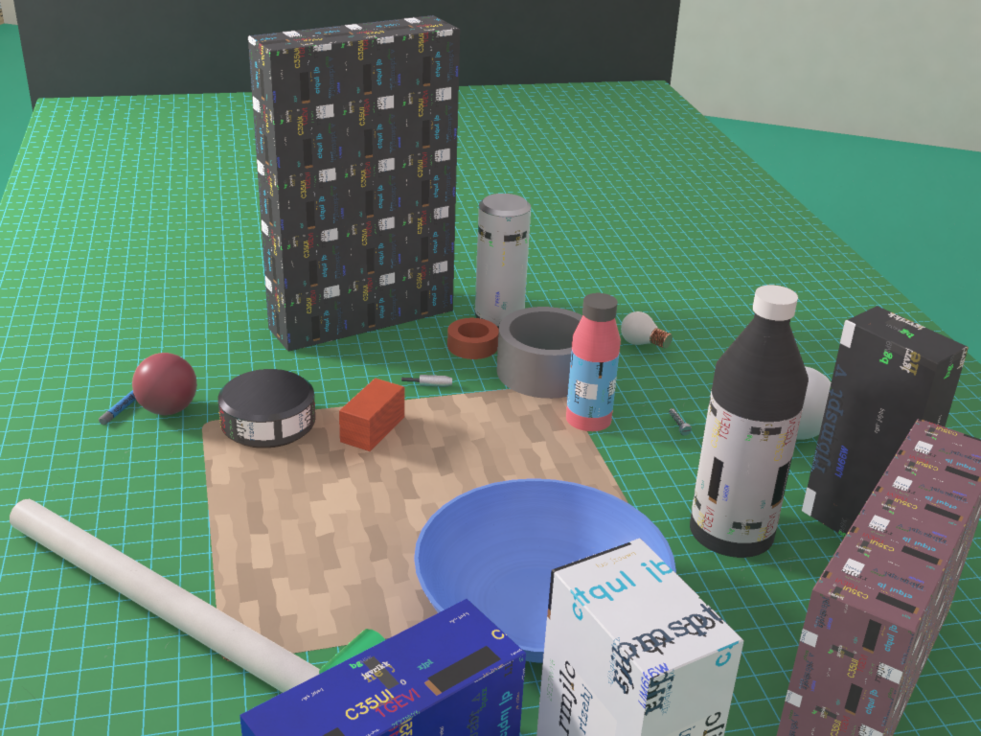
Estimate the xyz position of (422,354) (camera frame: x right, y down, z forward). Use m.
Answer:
(-0.069, -0.014, 1.159)

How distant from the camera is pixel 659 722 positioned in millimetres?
600

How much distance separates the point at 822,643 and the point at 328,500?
0.44 meters

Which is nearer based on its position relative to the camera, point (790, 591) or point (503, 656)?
point (503, 656)

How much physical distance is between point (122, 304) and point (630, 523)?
637 mm

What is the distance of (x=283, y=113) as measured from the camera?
3.372 feet

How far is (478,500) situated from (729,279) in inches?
22.25

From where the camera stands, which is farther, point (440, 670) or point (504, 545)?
point (504, 545)

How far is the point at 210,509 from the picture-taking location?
93.3cm

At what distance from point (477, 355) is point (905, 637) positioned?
0.60 meters

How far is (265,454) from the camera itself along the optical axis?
1.00 metres

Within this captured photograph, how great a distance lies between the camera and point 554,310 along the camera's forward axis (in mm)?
1146

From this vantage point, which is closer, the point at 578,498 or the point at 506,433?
the point at 578,498

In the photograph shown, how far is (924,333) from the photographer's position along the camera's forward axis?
2.802ft

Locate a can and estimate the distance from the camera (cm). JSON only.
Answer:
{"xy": [501, 256], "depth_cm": 116.3}

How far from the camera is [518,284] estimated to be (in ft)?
3.89

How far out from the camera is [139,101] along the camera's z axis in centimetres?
178.4

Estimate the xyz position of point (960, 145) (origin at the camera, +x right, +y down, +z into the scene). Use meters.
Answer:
(1.554, -0.737, 3.785)
